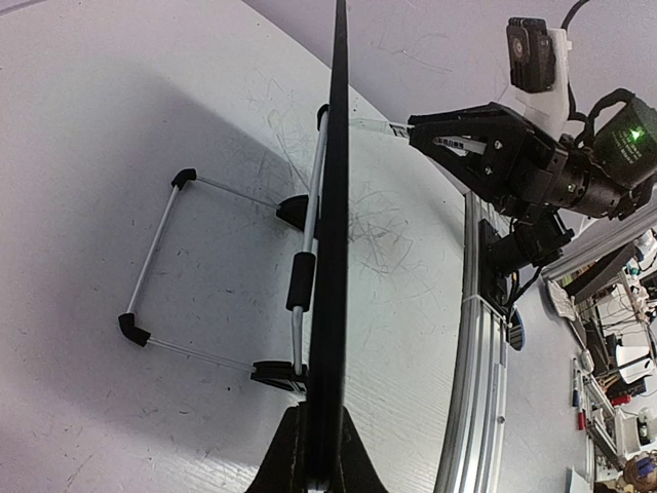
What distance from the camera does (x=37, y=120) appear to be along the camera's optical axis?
22.6 centimetres

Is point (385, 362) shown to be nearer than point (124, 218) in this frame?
No

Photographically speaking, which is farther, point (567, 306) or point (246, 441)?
point (567, 306)

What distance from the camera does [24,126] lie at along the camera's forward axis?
0.216m

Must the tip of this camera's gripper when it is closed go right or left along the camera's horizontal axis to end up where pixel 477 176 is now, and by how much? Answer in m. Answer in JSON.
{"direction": "right", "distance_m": 0.117}

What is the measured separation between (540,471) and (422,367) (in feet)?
1.066

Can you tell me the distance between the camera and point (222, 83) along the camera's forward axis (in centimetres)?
39.1

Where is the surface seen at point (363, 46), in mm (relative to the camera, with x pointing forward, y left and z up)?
(572, -81, 355)

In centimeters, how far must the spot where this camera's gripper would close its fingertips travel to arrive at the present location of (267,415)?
16.8

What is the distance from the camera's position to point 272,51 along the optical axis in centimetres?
50.3

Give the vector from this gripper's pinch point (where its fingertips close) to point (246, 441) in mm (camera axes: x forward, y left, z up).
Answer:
(123, 52, -91)

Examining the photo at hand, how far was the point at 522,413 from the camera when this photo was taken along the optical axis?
1.390 feet

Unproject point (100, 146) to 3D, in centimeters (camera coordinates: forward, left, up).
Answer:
(25.6, 19.2, 8.2)

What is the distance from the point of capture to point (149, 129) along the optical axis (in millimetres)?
296

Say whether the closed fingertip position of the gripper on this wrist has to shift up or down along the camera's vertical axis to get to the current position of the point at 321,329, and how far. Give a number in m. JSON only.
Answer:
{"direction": "up", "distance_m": 0.034}

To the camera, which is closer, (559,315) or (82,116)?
(82,116)

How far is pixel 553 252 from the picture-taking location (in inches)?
17.59

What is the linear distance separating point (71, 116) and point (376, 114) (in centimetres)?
49.7

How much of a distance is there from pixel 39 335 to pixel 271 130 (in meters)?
0.325

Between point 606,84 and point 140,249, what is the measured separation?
0.751 metres

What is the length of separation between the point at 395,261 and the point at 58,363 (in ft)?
1.182

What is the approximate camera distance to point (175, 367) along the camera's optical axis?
0.708ft

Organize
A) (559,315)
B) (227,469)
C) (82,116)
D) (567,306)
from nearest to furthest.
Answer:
(227,469) < (82,116) < (559,315) < (567,306)

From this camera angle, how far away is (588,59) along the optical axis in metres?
0.433

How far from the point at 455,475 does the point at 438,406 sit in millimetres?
81

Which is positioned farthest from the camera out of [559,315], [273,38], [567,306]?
[567,306]

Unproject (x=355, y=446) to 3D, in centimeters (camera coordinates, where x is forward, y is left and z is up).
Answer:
(6.9, -0.8, -4.7)
